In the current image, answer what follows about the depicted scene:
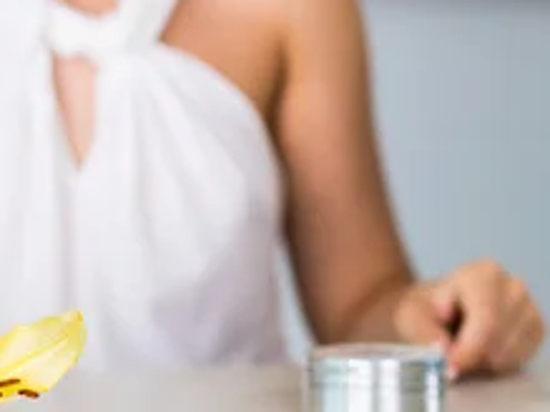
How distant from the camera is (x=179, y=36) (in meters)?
1.73

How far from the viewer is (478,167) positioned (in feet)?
9.60

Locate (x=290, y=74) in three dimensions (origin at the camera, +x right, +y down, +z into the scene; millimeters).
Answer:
(13, -117, 1804)

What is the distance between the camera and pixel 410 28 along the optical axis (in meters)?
2.85

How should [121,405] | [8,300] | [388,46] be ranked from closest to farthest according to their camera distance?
1. [121,405]
2. [8,300]
3. [388,46]

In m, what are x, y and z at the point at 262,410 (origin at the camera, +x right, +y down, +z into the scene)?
(-0.01, 0.11, 1.09)

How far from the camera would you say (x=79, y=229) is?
165 centimetres

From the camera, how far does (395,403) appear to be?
3.43 ft

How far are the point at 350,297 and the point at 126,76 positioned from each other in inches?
10.8

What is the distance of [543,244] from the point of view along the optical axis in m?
2.96

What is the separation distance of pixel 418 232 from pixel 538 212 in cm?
20

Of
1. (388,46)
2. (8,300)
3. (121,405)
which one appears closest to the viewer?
(121,405)

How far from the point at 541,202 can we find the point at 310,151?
1226 mm

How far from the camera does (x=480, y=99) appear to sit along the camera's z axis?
115 inches

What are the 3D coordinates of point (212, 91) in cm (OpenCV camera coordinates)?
(-5, -10, 169)

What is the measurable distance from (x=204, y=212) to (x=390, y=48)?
3.95 feet

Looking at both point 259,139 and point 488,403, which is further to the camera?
point 259,139

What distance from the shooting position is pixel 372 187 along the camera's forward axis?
178 cm

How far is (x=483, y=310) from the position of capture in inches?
49.4

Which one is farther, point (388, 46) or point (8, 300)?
point (388, 46)

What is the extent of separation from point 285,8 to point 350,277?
9.7 inches

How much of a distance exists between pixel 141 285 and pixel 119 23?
0.22 m
